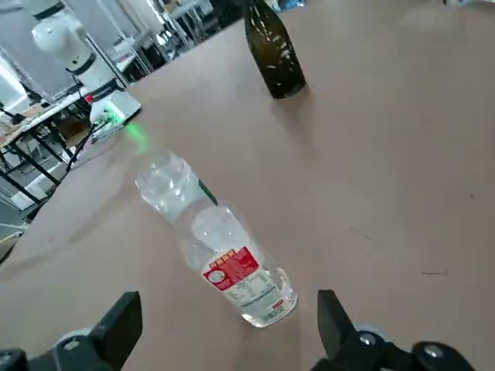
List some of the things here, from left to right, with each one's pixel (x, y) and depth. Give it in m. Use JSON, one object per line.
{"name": "clear plastic bottle", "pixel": [216, 242], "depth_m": 0.238}
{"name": "dark green glass bottle", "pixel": [271, 46], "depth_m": 0.607}

